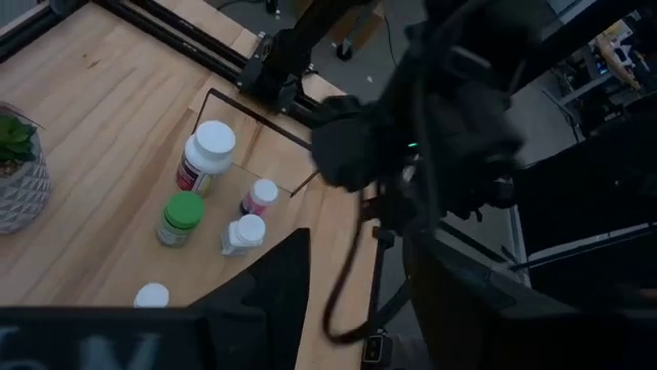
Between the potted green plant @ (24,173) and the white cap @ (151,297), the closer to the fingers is the white cap.
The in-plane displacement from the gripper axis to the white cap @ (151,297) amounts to 21.6cm left and 19.1cm down.
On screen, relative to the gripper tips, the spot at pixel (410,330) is lower.
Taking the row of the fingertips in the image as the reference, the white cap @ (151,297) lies below it.
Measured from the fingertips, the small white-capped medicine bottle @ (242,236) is 37.1cm away.
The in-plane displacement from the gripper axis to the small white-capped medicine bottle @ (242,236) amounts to 13.1cm left and 16.1cm down.
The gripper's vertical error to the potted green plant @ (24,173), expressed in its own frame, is 5.1cm down.
